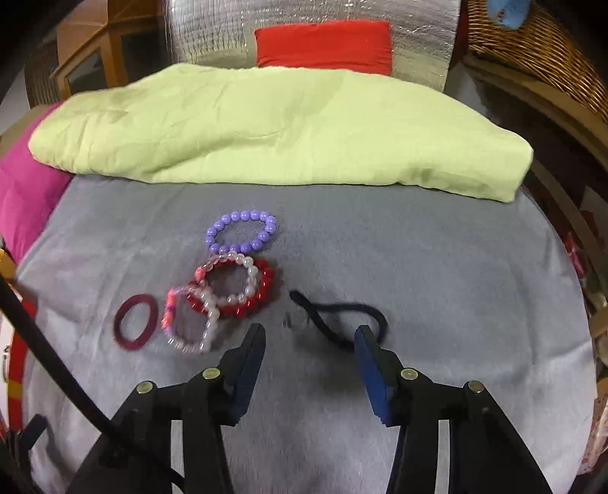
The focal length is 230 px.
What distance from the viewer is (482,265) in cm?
18.6

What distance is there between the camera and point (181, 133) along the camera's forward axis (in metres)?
0.21

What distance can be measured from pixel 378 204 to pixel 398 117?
0.11 metres

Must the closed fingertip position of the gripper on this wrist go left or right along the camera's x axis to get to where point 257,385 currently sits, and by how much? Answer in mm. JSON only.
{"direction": "left", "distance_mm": 32}

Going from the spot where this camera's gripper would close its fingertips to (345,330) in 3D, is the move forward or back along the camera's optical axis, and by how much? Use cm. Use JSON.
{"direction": "forward", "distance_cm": 2.3}

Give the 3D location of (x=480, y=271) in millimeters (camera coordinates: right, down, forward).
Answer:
(166, 4, 181)

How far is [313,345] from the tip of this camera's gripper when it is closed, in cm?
2.2

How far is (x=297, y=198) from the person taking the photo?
0.746ft

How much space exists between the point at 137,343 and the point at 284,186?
0.21 m

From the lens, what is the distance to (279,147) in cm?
23.2

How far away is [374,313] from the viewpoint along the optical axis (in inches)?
6.00

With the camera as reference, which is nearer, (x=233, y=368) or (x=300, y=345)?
(x=233, y=368)

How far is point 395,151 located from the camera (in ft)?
0.70

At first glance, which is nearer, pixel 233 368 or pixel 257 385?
pixel 233 368

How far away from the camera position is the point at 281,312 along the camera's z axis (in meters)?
0.16

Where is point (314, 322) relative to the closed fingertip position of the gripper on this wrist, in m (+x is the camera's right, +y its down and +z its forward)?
(0.003, 0.000, 0.024)

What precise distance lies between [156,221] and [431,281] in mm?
276

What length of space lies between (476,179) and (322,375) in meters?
0.27

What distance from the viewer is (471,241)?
0.660 feet

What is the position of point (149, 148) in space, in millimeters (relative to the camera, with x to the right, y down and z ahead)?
(-195, -146, 211)

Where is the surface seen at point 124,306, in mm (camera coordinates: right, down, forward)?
(-157, 33, 152)

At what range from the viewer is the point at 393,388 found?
2.62 inches

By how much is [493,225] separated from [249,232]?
28.0 centimetres

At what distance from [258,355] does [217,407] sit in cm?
3.9

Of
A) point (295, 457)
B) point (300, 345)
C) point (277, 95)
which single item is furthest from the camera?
point (277, 95)

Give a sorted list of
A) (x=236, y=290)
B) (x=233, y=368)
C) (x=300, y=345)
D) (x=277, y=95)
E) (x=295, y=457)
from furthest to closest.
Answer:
(x=277, y=95)
(x=236, y=290)
(x=300, y=345)
(x=295, y=457)
(x=233, y=368)

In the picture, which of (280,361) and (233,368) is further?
(280,361)
